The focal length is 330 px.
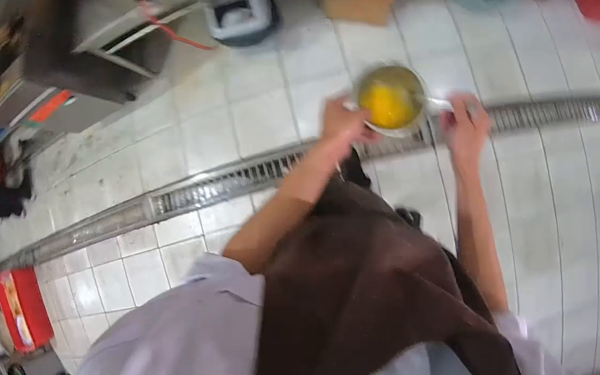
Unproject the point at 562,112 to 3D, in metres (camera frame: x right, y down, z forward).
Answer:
(1.387, -0.467, 1.332)

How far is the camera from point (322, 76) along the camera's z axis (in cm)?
155.7

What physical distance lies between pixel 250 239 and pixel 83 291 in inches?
80.56

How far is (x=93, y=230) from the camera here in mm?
1790

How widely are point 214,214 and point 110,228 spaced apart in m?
0.740

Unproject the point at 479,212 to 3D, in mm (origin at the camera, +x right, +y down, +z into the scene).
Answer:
(268, 33, 443)

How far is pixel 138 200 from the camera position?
5.626ft

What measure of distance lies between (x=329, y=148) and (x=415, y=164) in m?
1.130

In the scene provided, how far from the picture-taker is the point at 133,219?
5.720ft

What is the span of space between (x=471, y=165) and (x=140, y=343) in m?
0.482

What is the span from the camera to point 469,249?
0.435 metres

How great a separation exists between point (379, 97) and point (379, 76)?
0.129ft

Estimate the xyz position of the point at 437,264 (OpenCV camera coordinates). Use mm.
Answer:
(125, 70, 277)

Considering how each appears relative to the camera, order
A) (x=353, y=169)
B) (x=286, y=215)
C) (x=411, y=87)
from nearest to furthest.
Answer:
(x=286, y=215), (x=411, y=87), (x=353, y=169)

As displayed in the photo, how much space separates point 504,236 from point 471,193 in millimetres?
1210

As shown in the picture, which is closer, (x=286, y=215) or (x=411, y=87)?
(x=286, y=215)

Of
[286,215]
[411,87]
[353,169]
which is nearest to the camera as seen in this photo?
[286,215]

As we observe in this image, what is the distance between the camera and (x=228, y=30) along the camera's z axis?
1308mm

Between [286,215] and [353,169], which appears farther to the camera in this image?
[353,169]

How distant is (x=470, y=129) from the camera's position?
0.460 meters

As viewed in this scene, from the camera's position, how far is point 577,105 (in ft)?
4.314

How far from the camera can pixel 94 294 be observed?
1795 millimetres

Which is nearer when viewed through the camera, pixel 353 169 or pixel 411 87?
pixel 411 87
